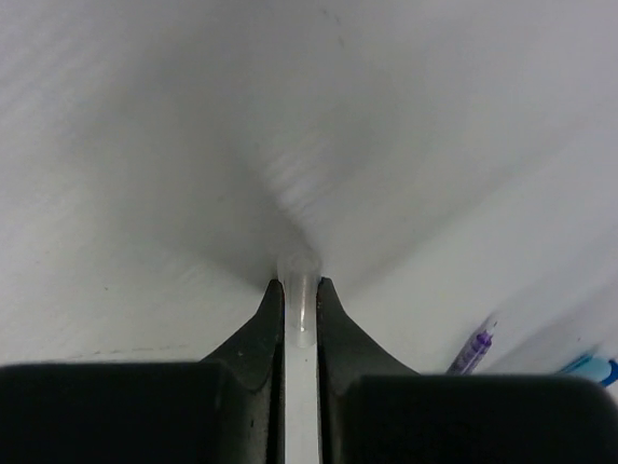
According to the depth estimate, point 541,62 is thirteen centimetres from the camera.
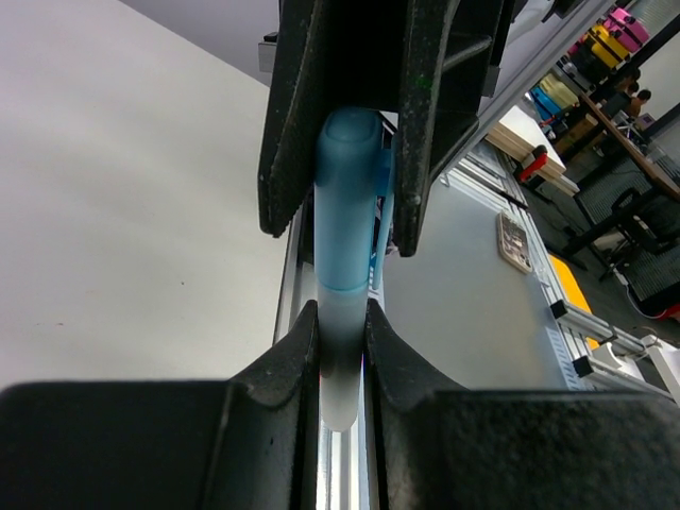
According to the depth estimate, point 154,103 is forty-nine centimetres from the camera.
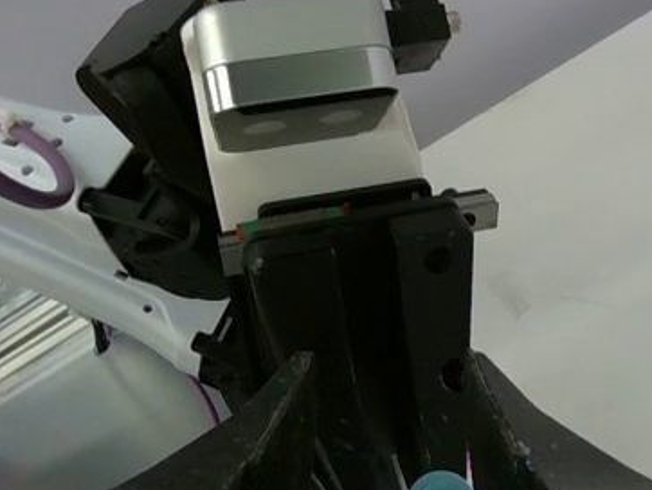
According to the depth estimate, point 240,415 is eleven centimetres from the camera.
